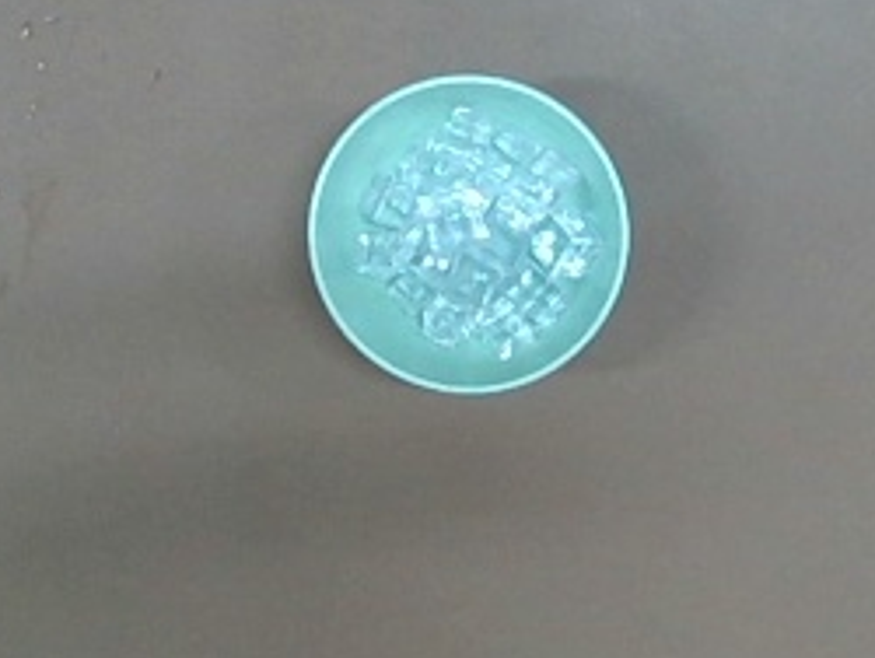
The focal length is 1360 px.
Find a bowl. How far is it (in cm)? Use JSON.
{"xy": [407, 117], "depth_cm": 57.9}
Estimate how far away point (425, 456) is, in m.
0.63
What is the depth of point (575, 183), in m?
0.59
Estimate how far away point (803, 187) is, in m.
0.61
